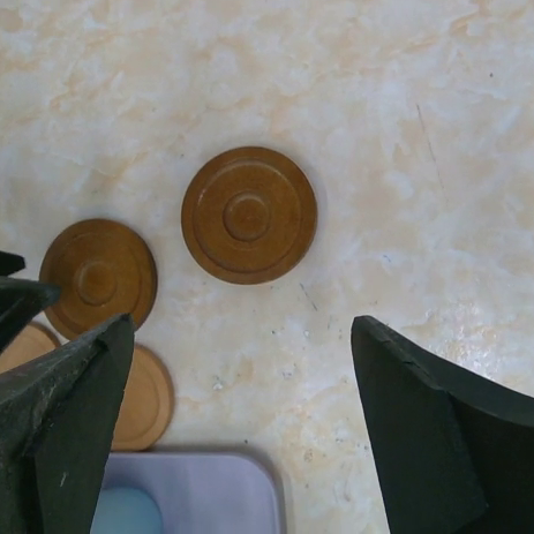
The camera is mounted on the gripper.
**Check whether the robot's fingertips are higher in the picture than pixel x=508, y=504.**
Yes.

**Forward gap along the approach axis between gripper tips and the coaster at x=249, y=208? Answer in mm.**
182 millimeters forward.

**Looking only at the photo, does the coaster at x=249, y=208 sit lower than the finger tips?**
No.

